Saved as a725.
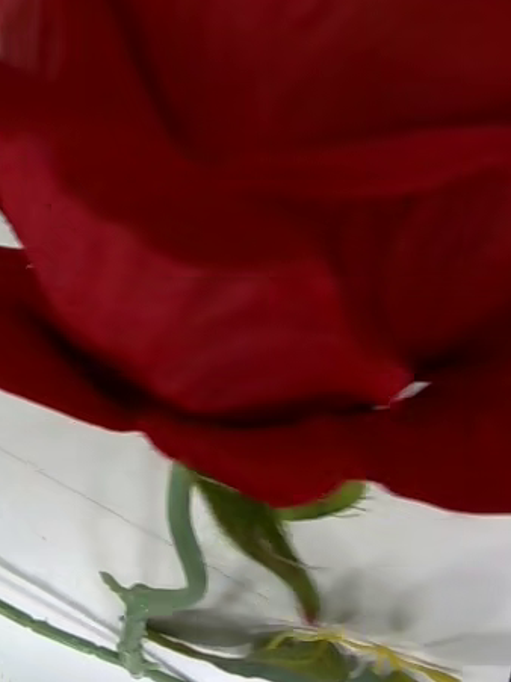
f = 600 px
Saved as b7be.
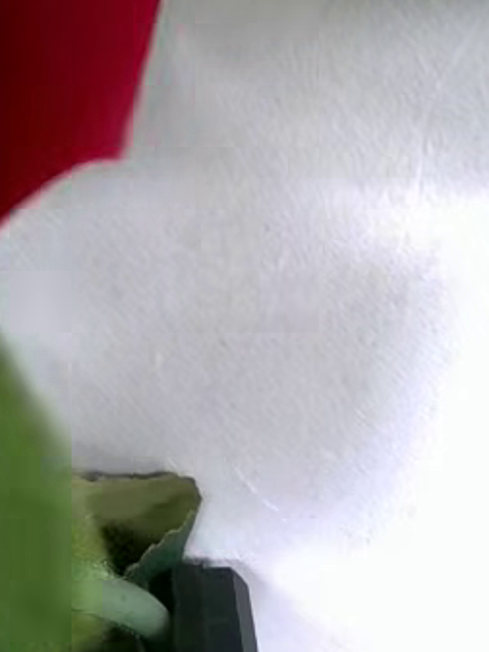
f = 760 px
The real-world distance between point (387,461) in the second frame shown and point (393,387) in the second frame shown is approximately one centimetre.
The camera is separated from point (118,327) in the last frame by nine centimetres.
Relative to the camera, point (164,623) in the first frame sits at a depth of twenty-four centimetres.
